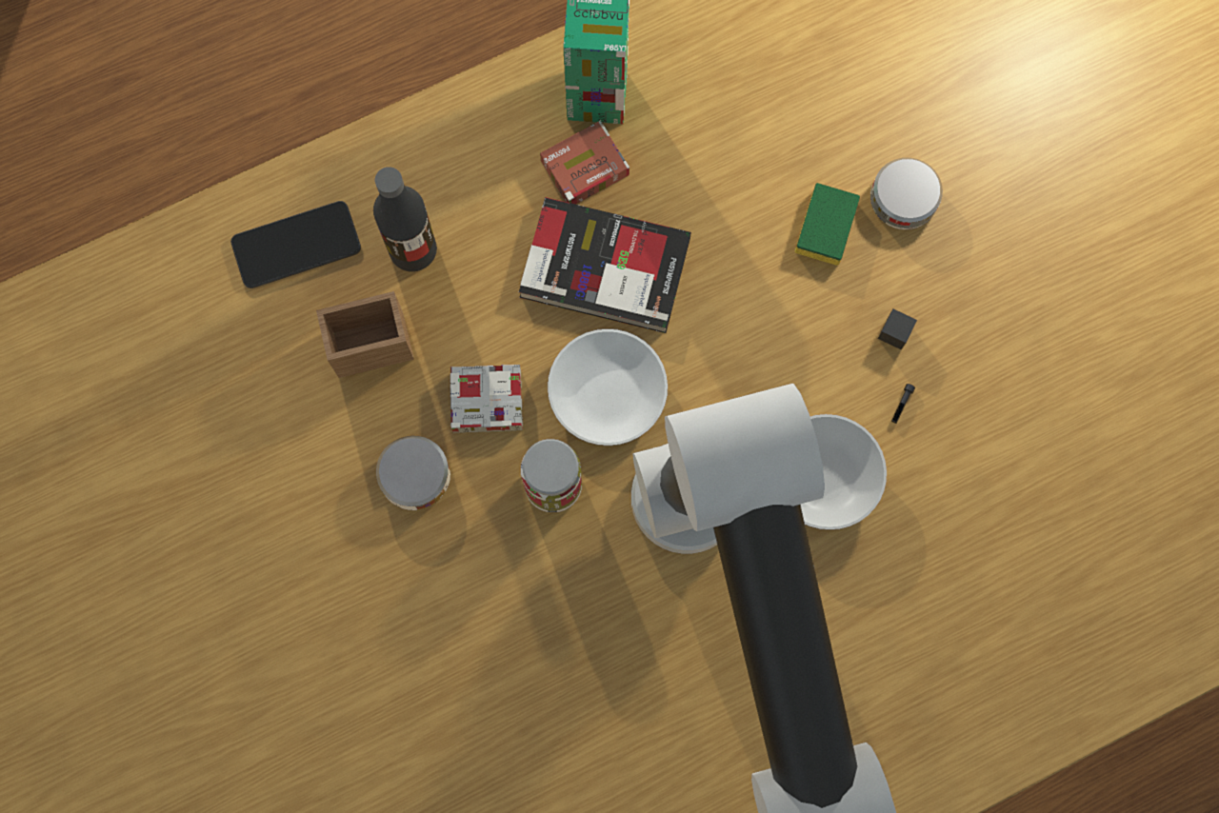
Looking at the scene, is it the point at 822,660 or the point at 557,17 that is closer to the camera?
the point at 822,660

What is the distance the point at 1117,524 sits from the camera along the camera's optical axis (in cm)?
190.6

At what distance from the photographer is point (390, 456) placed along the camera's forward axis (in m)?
1.887

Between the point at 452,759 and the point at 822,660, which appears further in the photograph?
the point at 452,759

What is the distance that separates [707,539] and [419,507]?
0.341 metres

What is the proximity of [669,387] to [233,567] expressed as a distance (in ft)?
1.845

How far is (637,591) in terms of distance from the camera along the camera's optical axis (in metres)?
1.886

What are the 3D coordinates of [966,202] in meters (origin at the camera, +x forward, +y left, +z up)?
(2.001, -0.446, 0.256)

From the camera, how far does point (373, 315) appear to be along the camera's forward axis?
75.97 inches

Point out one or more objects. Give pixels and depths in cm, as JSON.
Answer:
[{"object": "box", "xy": [486, 398], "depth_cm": 191.1}, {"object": "bottle", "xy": [403, 222], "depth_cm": 182.7}]

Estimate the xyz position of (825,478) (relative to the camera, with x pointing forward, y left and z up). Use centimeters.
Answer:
(191.4, -25.8, -8.6)

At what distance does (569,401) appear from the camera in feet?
6.337

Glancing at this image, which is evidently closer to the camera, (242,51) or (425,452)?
(425,452)

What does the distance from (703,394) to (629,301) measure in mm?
144

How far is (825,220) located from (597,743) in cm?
69.0

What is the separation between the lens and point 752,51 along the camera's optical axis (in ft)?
6.717

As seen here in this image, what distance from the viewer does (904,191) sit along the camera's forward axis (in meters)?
1.966

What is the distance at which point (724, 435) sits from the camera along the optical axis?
1.287m
